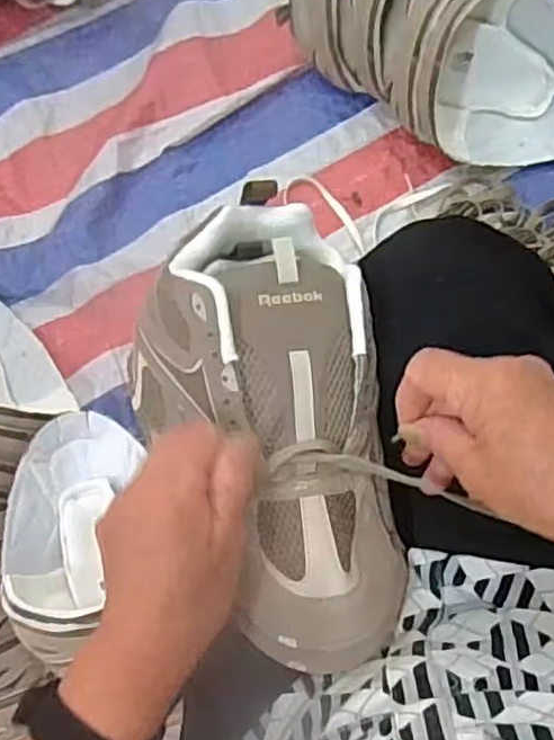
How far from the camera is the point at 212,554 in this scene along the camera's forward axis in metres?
0.335

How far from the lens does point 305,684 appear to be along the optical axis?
1.260ft

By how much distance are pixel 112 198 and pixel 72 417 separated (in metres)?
0.275

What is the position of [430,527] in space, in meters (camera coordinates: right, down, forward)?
(0.090, 0.093, 0.416)

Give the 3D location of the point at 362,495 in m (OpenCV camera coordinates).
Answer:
(0.047, 0.070, 0.398)

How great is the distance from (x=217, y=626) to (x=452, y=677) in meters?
0.119

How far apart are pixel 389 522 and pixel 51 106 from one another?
0.767m

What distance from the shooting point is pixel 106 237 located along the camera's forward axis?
89.2 cm

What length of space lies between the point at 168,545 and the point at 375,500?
12.9 cm

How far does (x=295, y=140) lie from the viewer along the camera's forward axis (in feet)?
2.956

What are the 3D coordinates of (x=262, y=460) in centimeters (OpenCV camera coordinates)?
(-0.7, 4.8, 37.8)

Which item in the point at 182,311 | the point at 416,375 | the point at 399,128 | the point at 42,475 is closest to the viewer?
the point at 416,375

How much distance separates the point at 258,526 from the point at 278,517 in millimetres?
13

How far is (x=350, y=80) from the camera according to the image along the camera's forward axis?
0.853m

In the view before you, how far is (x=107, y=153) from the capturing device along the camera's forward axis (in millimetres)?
900

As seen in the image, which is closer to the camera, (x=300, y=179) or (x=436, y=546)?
(x=436, y=546)

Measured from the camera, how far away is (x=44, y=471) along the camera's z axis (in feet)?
2.473

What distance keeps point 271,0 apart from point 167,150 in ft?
0.707

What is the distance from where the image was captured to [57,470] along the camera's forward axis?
0.763 meters

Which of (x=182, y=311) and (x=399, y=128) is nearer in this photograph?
(x=182, y=311)

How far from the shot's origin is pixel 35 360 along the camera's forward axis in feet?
2.941

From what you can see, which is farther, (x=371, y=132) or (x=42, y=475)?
(x=371, y=132)

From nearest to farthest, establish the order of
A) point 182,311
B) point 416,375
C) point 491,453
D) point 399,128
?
point 491,453 < point 416,375 < point 182,311 < point 399,128
